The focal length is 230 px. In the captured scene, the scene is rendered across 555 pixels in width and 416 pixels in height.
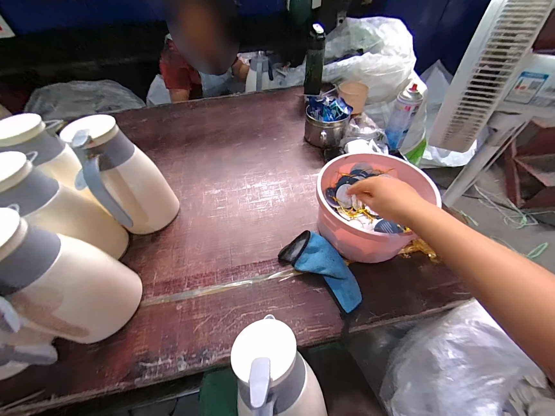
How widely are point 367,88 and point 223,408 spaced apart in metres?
1.015

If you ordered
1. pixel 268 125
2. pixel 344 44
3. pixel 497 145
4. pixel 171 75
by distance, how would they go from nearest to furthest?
1. pixel 497 145
2. pixel 268 125
3. pixel 171 75
4. pixel 344 44

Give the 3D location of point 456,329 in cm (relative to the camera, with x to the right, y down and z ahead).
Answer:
(30.7, 20.9, 40.3)

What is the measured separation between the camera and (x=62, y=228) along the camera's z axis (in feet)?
1.376

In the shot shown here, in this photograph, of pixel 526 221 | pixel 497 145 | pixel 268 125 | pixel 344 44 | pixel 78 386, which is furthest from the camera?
pixel 526 221

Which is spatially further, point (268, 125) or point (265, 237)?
point (268, 125)

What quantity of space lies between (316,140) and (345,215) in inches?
13.13

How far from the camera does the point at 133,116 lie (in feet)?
2.934

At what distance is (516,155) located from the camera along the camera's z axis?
1501 millimetres

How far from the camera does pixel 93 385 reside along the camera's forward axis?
1.248 feet

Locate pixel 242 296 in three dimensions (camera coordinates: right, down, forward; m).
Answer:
(-0.069, 0.173, 0.459)

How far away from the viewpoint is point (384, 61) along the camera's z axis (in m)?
0.866

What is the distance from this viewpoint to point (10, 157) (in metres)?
0.362

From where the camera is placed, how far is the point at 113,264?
41.8 centimetres

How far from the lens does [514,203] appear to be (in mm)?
1557

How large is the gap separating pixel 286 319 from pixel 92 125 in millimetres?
489

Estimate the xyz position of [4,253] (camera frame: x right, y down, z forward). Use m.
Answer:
(-0.320, 0.053, 0.275)

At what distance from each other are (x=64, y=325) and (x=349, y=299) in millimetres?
458

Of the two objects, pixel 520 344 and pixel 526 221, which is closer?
pixel 520 344

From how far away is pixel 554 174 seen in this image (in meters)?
1.412

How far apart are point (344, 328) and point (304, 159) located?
471 millimetres

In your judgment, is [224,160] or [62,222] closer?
[62,222]

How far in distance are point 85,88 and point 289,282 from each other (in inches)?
71.39
